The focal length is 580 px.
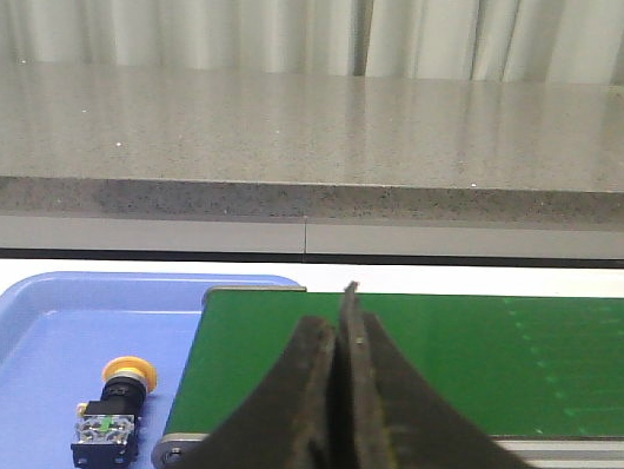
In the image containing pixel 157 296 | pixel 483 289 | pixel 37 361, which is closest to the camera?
pixel 37 361

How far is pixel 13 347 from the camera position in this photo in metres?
0.486

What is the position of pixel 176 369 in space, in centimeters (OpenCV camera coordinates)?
(-10.7, 10.6, 46.9)

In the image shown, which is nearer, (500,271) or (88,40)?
(500,271)

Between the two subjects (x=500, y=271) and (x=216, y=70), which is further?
(x=216, y=70)

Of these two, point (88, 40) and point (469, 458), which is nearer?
point (469, 458)

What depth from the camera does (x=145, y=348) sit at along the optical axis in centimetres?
49.1

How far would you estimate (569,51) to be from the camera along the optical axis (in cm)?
113.1

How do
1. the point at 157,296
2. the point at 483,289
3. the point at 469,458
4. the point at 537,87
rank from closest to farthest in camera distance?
the point at 469,458 → the point at 157,296 → the point at 483,289 → the point at 537,87

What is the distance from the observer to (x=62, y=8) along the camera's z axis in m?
1.117

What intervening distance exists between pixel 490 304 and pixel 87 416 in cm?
29.0

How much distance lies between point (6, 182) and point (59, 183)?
0.051 meters

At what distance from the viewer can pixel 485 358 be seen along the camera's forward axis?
15.04 inches

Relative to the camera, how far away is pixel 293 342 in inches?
3.74

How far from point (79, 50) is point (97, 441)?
0.984 m

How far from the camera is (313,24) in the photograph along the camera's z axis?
1.128 metres

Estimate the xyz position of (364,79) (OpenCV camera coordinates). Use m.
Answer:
(0.103, -0.305, 1.136)

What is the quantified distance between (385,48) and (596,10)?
40.6 cm

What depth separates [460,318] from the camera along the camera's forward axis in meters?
0.424

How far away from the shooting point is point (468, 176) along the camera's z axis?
63.6 centimetres

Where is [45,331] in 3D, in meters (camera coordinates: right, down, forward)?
(-0.226, 0.082, 0.510)

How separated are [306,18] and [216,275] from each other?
0.745 m

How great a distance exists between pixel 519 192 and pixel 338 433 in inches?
21.86
